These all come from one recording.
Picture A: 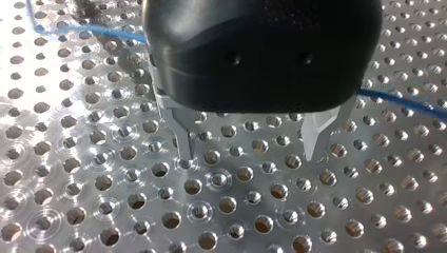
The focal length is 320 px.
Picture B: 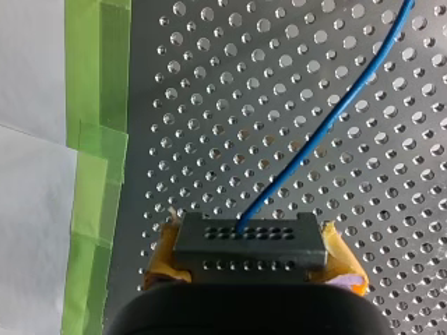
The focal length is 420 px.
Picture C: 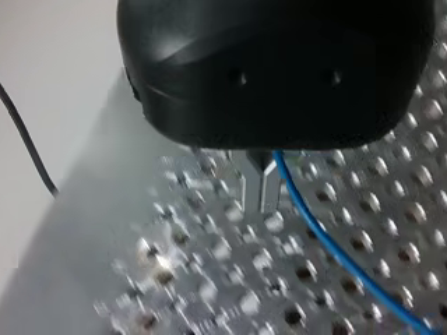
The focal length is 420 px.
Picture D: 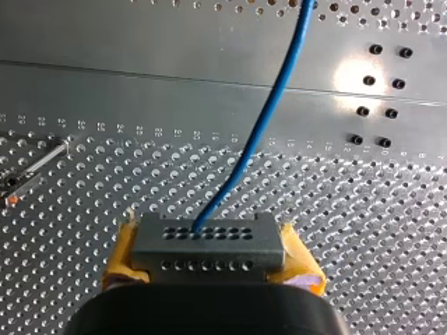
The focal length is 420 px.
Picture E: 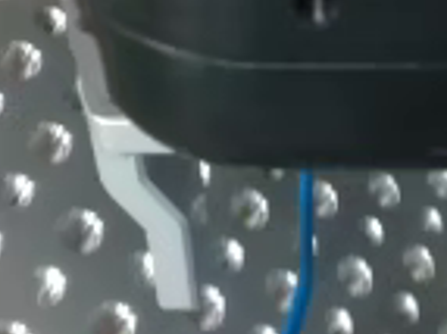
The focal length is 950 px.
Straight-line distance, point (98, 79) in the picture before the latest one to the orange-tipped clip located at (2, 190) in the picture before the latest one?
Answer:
approx. 15.8 cm
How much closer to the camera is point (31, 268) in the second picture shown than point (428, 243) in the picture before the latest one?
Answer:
6.9 cm
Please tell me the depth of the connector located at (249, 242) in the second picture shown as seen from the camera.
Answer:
approx. 11.8 cm
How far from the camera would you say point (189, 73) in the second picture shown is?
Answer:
approx. 31.4 cm
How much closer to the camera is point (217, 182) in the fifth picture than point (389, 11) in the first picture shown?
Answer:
5.1 cm
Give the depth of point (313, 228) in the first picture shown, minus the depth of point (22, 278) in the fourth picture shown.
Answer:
-31.8 cm
